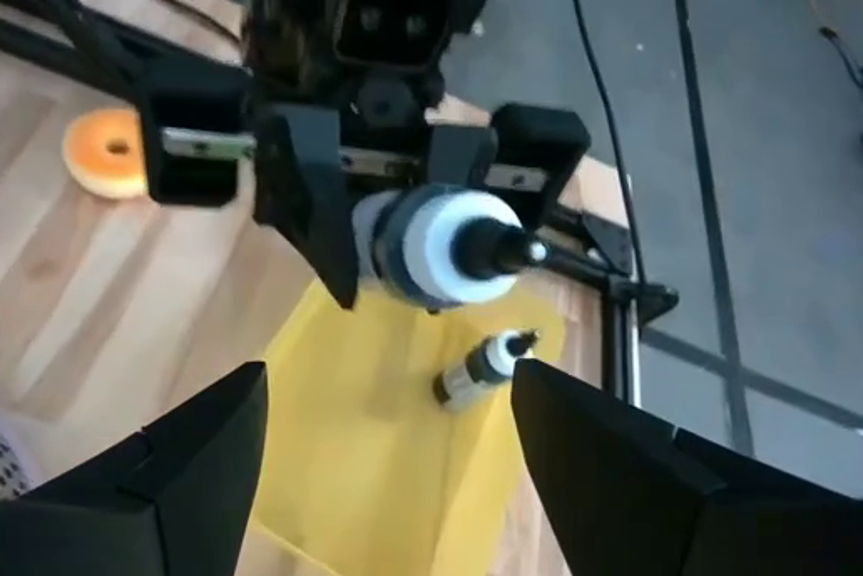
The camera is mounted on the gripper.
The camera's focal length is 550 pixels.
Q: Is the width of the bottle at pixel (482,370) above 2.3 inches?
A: no
